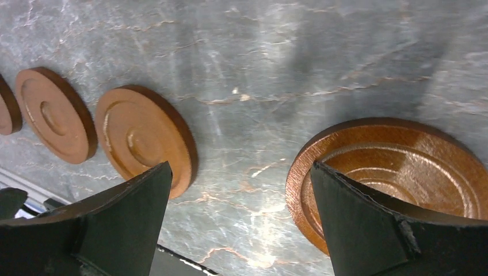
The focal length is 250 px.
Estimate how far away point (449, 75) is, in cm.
11.2
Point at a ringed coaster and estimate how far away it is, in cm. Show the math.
Pixel: (143, 130)
Edge pixels: (105, 93), (187, 187)
Size in the image = √((187 − 105)² + (187 − 93)²) = 125 px
Physical size ≈ 10.5 cm
Distance from the camera = focal length × physical size ÷ size in the image = 250 × 10.5 ÷ 125 = 21.0 cm
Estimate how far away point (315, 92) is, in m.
0.14
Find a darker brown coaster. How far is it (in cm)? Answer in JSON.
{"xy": [54, 111], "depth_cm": 26.5}
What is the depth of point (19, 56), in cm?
25.8
